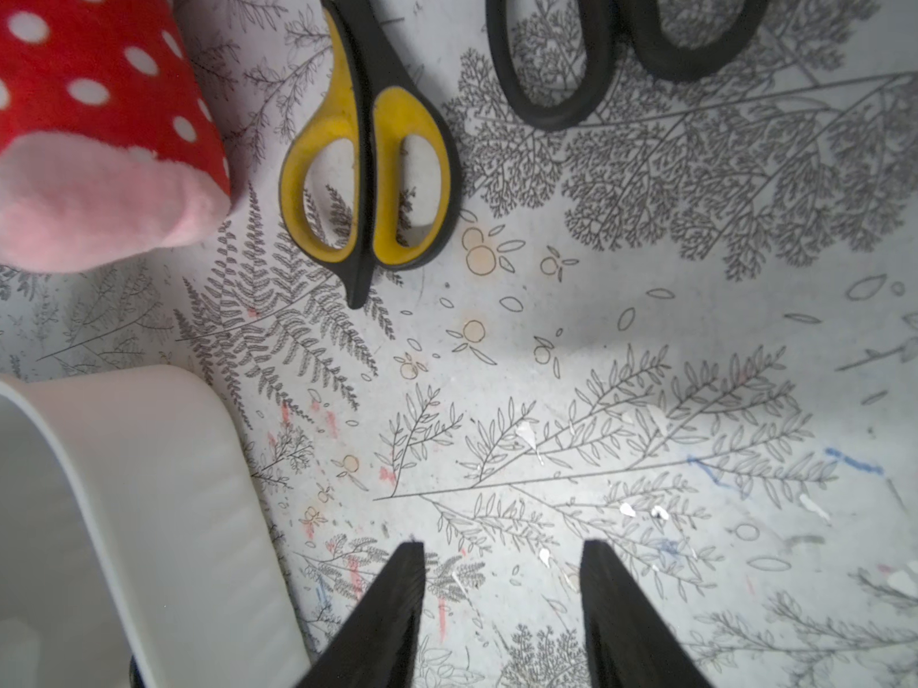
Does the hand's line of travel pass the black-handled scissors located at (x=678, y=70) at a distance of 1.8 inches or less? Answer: no
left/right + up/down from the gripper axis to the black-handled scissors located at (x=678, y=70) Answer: 1.8 inches right, 4.0 inches up
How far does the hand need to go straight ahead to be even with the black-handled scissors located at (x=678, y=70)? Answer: 2.3 inches
